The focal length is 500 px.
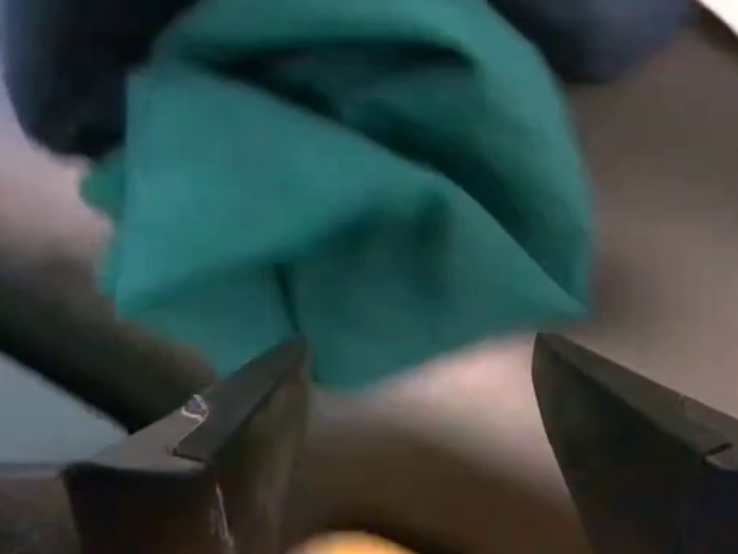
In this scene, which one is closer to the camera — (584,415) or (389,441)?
(584,415)

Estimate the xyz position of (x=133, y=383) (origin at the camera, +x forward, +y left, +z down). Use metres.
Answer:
(0.246, 0.113, 0.051)

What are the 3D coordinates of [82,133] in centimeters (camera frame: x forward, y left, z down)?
(18.0, 10.1, -5.0)

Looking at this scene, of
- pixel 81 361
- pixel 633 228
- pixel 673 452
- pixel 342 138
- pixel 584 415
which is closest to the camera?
pixel 673 452

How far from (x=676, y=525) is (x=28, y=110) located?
19.6 centimetres

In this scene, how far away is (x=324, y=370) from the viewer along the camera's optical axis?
185 mm

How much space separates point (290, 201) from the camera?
0.434ft

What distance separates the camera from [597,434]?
81 millimetres

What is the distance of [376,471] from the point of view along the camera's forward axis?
0.213 meters

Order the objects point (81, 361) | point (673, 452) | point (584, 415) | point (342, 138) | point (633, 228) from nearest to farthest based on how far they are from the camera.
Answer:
point (673, 452)
point (584, 415)
point (342, 138)
point (633, 228)
point (81, 361)

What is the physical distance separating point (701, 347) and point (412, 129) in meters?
0.130

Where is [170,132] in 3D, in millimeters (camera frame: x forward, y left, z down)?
(142, 55, -40)

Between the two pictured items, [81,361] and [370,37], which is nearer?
[370,37]

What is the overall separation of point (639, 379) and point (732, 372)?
0.125 m

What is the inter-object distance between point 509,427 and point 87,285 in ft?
0.680

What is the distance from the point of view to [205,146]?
0.456 feet

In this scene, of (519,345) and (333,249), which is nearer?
(333,249)

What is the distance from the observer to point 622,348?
0.182 metres

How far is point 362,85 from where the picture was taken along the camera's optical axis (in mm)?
140

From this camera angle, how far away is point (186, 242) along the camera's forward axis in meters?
0.138

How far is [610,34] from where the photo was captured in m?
0.164

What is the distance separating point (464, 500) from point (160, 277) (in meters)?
0.147

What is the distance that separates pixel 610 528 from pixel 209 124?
131 millimetres
